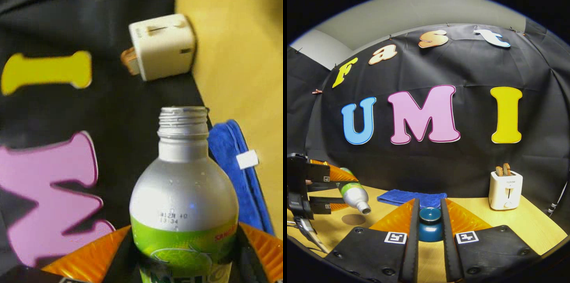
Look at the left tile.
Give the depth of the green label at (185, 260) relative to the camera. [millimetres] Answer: Approx. 93 mm.
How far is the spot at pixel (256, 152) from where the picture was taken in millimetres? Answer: Approx. 369 mm.
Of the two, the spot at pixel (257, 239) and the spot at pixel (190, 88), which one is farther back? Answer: The spot at pixel (190, 88).
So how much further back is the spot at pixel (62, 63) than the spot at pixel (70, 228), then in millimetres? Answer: Approx. 172 mm.
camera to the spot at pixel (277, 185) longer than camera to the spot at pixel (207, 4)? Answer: No.
